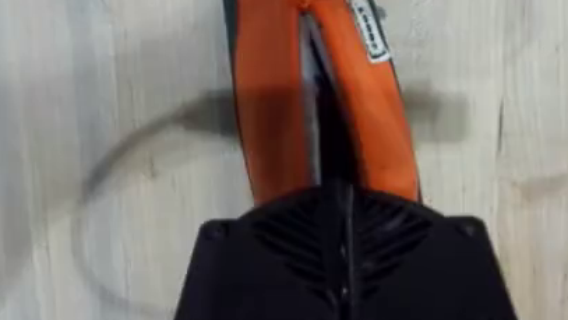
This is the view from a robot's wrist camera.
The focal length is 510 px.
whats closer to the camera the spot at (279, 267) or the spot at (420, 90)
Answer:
the spot at (279, 267)
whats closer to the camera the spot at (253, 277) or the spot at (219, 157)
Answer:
the spot at (253, 277)
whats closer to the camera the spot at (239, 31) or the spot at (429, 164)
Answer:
the spot at (239, 31)
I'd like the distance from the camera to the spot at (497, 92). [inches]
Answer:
11.8 in
